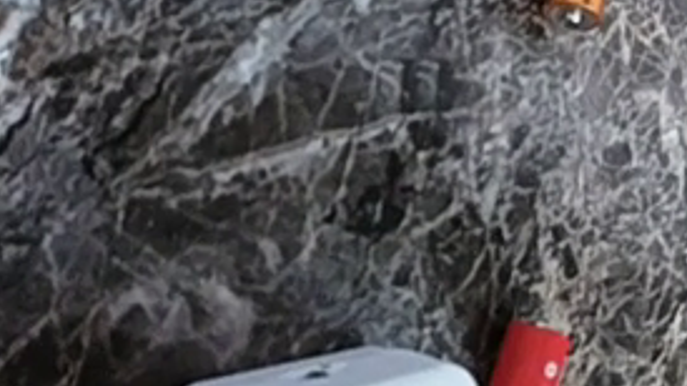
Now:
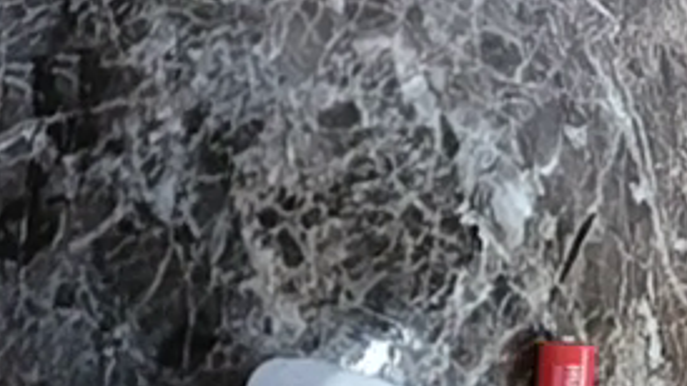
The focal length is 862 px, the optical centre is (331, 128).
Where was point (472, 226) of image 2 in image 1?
out of view
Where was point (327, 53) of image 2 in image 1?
[614, 98]
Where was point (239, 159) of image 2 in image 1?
[544, 177]
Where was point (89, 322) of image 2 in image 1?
[416, 301]
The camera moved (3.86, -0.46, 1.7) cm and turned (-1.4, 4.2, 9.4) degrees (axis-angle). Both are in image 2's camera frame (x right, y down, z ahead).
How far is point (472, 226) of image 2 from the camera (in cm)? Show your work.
Match in image 1: out of view, so can't triangulate
Depth ≈ 14.7 cm
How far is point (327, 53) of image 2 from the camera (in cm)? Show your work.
Match in image 1: (614, 98)
Lens distortion: too large to triangulate
Depth ≈ 13.5 cm
